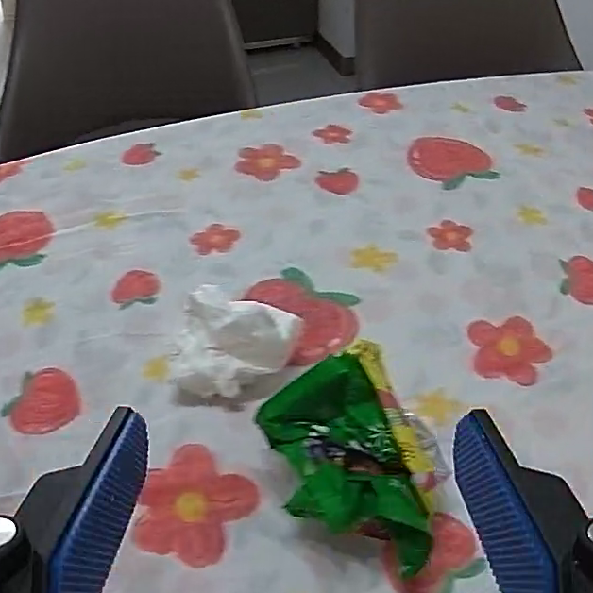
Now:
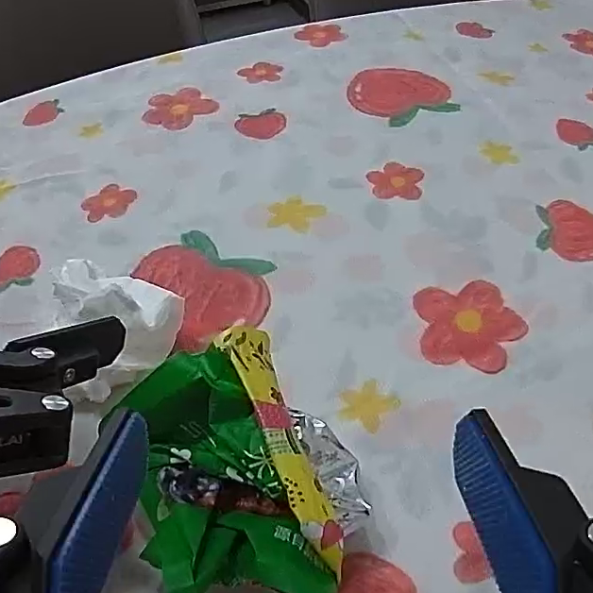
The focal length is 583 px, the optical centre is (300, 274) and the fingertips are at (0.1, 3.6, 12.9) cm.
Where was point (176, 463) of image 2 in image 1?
[315, 435]
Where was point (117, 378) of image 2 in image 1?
[245, 379]
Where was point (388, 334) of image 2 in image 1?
[450, 354]
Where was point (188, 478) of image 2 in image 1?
[323, 446]
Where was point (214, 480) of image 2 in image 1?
[340, 449]
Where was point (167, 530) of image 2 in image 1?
[318, 480]
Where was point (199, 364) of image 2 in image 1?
[341, 364]
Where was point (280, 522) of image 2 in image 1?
[393, 476]
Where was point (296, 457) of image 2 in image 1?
[407, 428]
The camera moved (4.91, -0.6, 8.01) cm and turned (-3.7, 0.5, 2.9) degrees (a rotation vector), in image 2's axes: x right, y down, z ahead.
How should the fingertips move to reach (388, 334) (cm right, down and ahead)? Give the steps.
Match in image 1: (450, 354)
Lens distortion: too large to triangulate
Estimated depth ≈ 26.8 cm
Right of the camera = (x − centre x) × depth / focal length = (388 − 300) × 26.8 / 583 = 4.0 cm
Down from the camera = (y − centre y) × depth / focal length = (334 − 274) × 26.8 / 583 = 2.8 cm
From the fingertips = (right, down, depth) − fingertips = (4.0, 2.8, 26.8) − (0.1, 3.6, 12.9) = (3.9, -0.8, 13.9) cm
Would closing now pinch that exact spot? no
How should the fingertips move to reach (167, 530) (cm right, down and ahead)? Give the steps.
Match in image 1: (318, 480)
Lens distortion: too large to triangulate
Estimated depth ≈ 16.3 cm
Right of the camera ≈ -4.1 cm
Down from the camera ≈ 7.9 cm
From the fingertips = (right, down, depth) − fingertips = (-4.1, 7.9, 16.3) − (0.1, 3.6, 12.9) = (-4.2, 4.3, 3.4) cm
Would closing now pinch that exact spot? no
